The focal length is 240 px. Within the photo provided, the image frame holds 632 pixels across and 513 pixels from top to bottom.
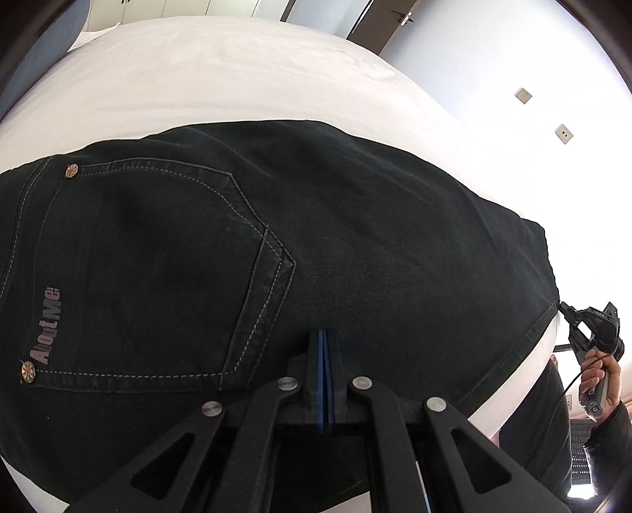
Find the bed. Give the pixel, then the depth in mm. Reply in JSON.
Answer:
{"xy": [198, 79], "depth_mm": 190}

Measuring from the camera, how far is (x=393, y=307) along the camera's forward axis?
0.471ft

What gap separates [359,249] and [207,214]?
0.092 meters

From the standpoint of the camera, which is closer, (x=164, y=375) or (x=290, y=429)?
(x=290, y=429)

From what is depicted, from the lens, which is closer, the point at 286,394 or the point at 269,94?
the point at 286,394

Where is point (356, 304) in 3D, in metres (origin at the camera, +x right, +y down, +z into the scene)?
(0.024, 0.018, 0.135)

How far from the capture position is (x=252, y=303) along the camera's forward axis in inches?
4.45

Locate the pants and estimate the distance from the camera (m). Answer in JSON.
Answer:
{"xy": [277, 245], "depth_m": 0.129}

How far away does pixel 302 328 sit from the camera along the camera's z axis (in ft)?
0.392

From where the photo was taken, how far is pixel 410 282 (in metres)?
0.156

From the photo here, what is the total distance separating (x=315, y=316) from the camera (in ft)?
0.407

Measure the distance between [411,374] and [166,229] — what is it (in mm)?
162

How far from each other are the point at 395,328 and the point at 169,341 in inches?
4.90

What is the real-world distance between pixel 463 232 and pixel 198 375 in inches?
9.60

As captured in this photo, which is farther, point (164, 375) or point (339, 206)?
point (339, 206)

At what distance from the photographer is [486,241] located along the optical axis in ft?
0.714

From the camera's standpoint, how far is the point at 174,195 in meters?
0.112

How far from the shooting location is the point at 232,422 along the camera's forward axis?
0.202 feet

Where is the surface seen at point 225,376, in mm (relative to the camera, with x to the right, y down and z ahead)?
(-40, 48, 98)
